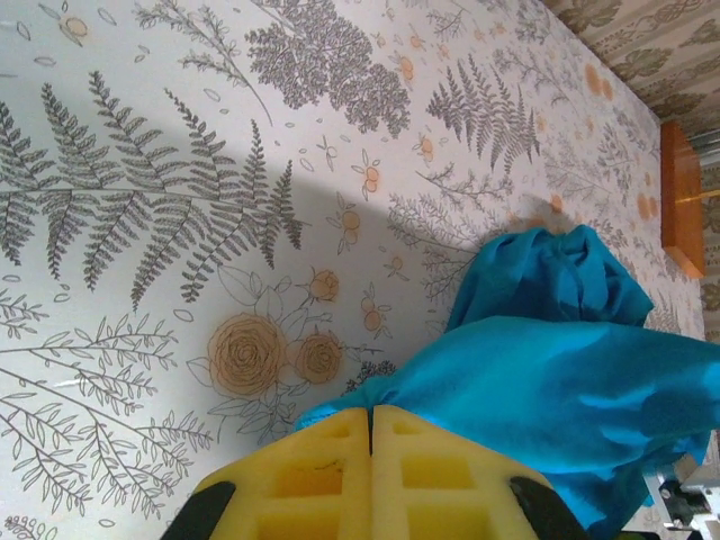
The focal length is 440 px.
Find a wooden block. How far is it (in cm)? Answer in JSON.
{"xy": [681, 227], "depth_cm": 61.8}
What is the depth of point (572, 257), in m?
0.37
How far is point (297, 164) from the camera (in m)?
0.24
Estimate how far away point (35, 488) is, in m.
0.16
